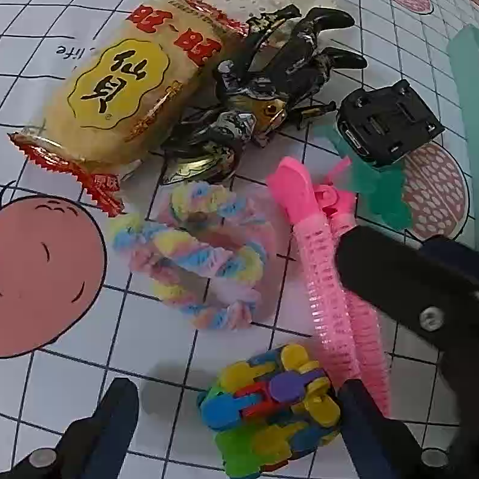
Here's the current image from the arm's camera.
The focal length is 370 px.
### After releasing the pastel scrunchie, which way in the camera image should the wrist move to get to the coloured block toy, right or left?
right

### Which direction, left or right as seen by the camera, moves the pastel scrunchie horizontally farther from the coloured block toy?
left

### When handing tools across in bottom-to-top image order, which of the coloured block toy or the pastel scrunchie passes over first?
the coloured block toy

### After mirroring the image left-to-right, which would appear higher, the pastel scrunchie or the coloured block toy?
the pastel scrunchie

